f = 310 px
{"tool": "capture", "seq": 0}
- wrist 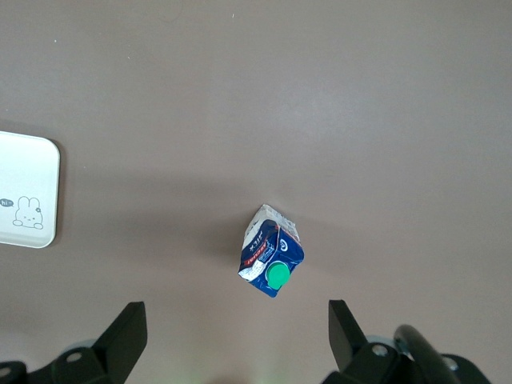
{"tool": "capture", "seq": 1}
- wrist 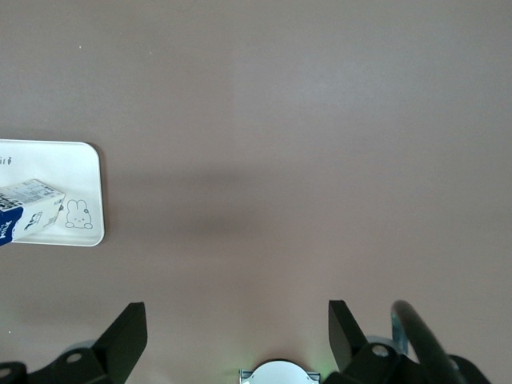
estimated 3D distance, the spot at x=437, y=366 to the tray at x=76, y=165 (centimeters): 68.9
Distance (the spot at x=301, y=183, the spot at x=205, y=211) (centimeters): 20.5
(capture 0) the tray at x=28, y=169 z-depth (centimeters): 59.4
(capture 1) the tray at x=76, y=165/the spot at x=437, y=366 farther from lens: tray at x=76, y=165
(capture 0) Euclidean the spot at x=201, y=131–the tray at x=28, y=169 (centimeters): 34.6
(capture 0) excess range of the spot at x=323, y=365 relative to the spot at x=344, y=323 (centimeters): 54.3
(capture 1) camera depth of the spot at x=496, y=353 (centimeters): 67.5
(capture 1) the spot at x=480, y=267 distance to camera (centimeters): 63.3
